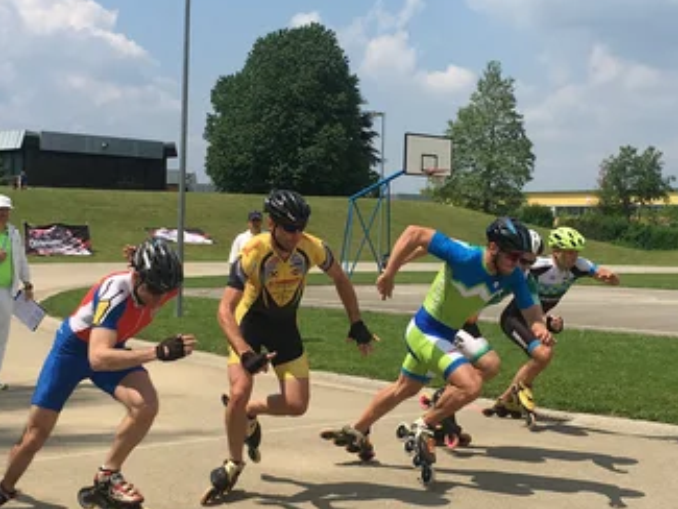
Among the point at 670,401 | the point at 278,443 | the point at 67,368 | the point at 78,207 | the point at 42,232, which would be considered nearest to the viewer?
the point at 67,368

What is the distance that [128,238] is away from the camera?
5750cm

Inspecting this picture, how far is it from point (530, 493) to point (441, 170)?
138 feet

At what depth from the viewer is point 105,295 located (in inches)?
226

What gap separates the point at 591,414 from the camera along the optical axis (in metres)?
9.88

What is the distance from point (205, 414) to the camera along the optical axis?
9.78m

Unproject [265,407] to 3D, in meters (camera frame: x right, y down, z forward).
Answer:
(-0.51, 1.07, 6.99)

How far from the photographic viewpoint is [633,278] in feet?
137

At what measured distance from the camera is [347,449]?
7.76 meters

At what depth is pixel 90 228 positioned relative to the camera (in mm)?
58409

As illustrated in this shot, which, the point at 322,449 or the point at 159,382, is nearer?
the point at 322,449

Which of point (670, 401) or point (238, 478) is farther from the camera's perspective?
point (670, 401)

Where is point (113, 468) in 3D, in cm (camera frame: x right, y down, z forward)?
(-133, 126, 591)

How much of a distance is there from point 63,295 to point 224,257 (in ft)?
105

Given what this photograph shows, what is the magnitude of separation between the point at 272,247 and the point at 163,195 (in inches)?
2584

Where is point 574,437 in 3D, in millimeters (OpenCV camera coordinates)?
(2129, 1650, 9017)

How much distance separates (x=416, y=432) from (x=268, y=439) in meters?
1.85

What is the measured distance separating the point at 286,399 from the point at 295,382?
128 mm

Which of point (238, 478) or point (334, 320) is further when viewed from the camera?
point (334, 320)

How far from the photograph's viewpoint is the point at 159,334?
16.0 meters

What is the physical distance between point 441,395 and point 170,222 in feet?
187

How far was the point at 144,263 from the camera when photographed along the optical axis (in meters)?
5.58

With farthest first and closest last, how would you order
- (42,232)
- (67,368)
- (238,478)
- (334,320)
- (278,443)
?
(42,232) > (334,320) > (278,443) > (238,478) > (67,368)
